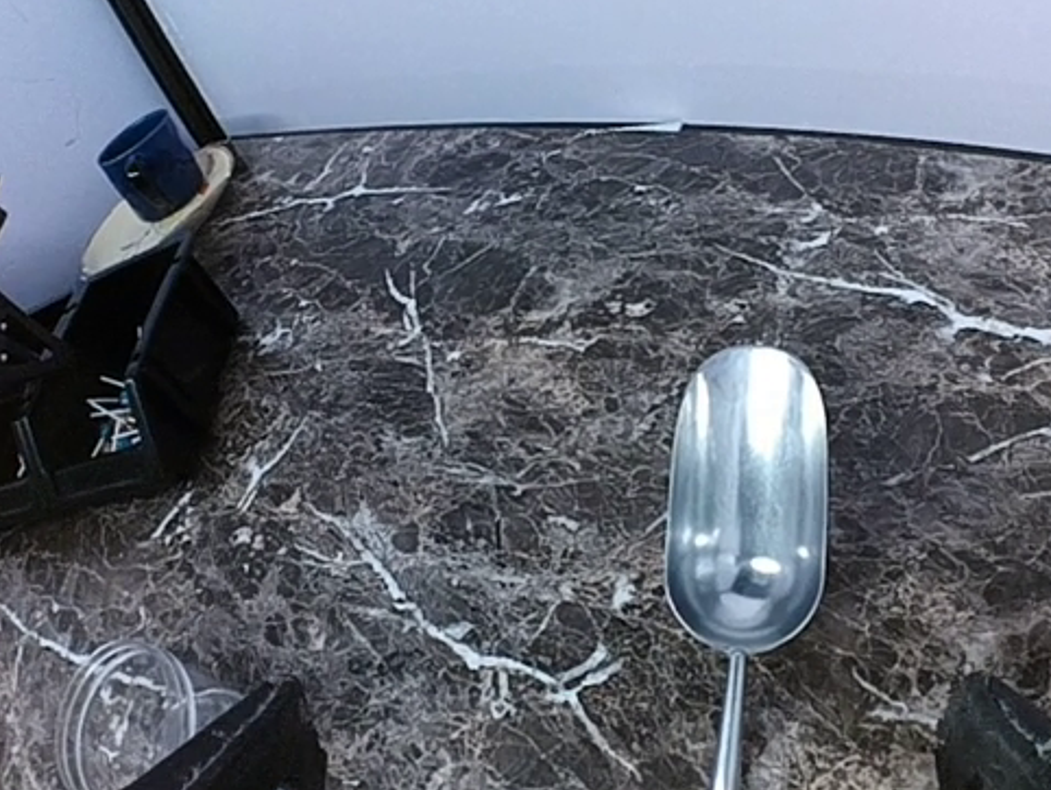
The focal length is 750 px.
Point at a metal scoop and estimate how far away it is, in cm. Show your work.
Pixel: (746, 500)
Edges: (668, 584), (820, 593)
Size in the image = sqrt((820 - 668)^2 + (593 - 584)^2) = 152 px
Physical size ≈ 5.5 cm
Distance = focal length * physical size / size in the image = 750 * 5.5 / 152 = 27.1 cm
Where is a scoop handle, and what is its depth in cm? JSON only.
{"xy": [731, 716], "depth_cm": 23.5}
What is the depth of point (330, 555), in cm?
35.0
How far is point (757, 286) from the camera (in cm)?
39.7
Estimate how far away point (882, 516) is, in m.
0.29
